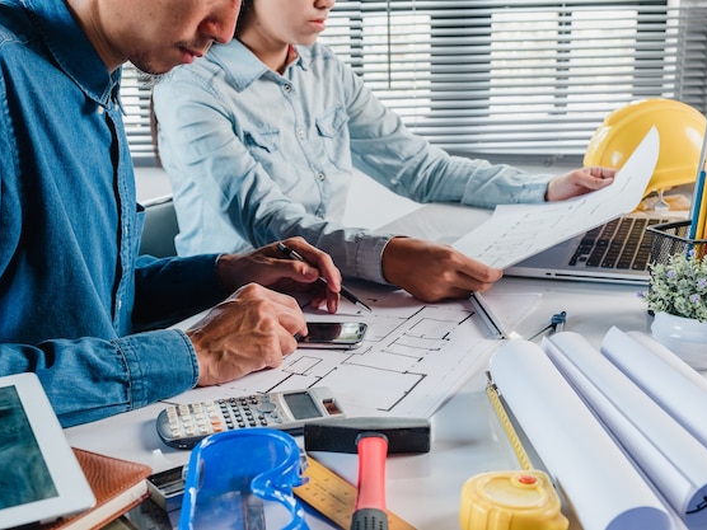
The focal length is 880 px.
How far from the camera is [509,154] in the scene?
2.65 m

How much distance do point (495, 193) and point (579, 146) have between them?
3.03ft

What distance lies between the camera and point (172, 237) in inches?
72.2

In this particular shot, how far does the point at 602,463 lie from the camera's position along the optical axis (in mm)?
600

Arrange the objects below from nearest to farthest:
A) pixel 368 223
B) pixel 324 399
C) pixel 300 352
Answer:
pixel 324 399 → pixel 300 352 → pixel 368 223

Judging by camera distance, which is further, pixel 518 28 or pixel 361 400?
pixel 518 28

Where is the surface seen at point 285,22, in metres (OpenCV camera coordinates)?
(-0.13, -0.45, 1.66)

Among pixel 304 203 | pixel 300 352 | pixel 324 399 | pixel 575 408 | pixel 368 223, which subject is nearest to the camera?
pixel 575 408

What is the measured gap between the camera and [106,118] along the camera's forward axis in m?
1.11

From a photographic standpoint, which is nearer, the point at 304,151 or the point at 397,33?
the point at 304,151

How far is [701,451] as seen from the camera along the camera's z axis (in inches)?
24.3

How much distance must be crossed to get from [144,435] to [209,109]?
894 millimetres

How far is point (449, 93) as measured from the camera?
2.63m

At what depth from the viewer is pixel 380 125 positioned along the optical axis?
2.00 metres

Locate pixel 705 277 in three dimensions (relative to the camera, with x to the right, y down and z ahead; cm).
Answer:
(38, 1, 95)

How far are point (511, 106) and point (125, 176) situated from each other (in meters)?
1.71

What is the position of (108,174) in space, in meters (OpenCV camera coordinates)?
(-0.31, -0.11, 1.11)

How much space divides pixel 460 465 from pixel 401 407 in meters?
0.12

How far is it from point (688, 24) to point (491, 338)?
1780 mm

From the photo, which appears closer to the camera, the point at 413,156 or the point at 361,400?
the point at 361,400

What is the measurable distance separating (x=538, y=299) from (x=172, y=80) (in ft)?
2.65

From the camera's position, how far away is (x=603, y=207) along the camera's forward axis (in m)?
1.39

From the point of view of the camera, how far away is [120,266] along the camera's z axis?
1.15m
